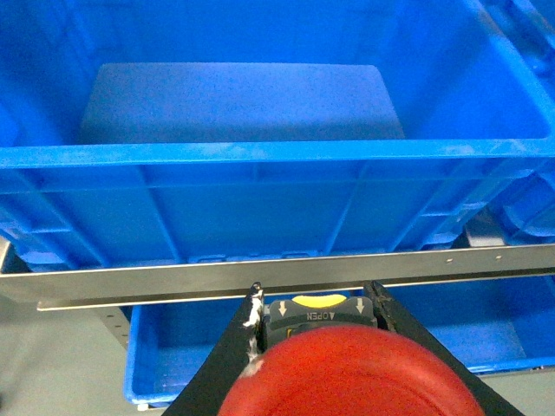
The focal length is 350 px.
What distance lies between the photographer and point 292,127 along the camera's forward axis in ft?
1.481

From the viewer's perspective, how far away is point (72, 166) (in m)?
0.188

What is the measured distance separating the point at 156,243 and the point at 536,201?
0.331 metres

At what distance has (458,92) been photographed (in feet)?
1.105

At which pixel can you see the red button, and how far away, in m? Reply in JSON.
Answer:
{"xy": [352, 376], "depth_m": 0.062}

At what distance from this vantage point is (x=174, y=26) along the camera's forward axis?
445mm

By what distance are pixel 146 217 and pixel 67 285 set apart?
13.5 centimetres

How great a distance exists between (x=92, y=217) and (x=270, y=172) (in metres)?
0.124

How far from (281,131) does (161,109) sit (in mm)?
153

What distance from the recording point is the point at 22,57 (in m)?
0.321

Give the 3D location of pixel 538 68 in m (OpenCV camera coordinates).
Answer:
(0.214, -0.127, 0.297)

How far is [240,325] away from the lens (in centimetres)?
7.6

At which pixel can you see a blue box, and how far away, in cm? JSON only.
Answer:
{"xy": [277, 153], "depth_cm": 19.7}

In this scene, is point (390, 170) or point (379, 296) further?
point (390, 170)

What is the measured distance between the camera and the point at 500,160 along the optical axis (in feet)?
0.730

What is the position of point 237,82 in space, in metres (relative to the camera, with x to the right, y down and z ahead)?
(-0.065, -0.187, 0.481)

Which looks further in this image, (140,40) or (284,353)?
(140,40)

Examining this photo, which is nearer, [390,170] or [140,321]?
[390,170]

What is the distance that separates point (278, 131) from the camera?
0.446 metres
